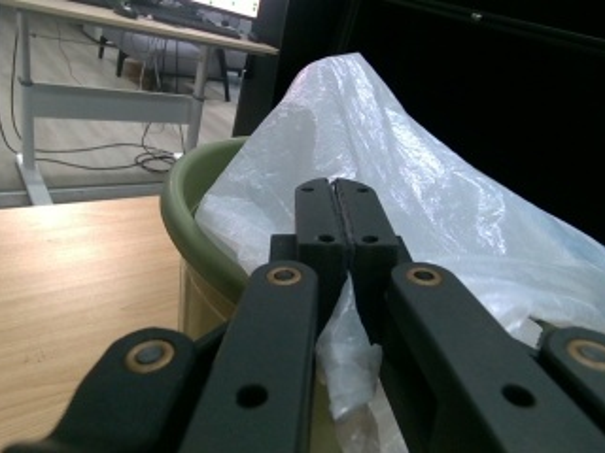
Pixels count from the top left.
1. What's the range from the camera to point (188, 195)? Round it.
20 centimeters
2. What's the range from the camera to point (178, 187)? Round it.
18 centimeters
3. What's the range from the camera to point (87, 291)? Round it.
39 centimeters
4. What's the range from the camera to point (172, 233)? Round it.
16 centimeters
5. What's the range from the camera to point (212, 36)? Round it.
155 centimeters
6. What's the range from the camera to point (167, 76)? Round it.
294 centimeters
